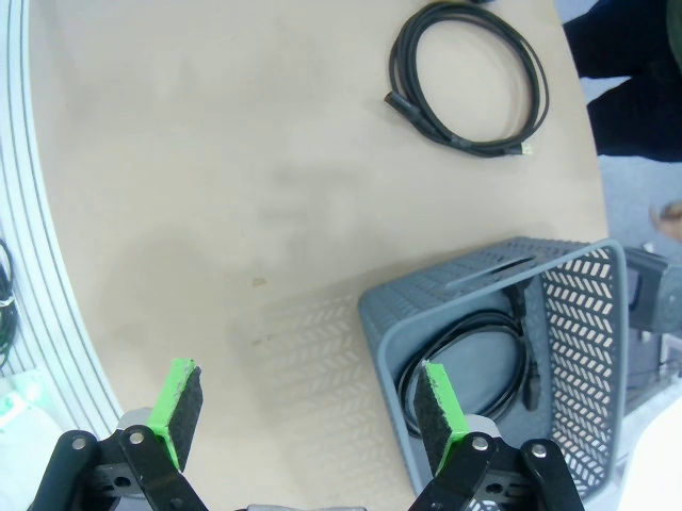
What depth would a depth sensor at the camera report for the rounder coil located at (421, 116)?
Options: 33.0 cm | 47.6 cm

33.0 cm

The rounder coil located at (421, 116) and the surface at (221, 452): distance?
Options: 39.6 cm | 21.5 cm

39.6 cm

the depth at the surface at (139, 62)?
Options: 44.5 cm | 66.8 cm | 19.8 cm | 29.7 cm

29.7 cm

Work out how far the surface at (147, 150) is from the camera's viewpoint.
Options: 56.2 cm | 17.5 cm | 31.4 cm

31.4 cm

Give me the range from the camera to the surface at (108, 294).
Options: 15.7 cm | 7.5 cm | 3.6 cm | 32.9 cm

32.9 cm

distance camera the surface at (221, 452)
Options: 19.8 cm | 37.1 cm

37.1 cm

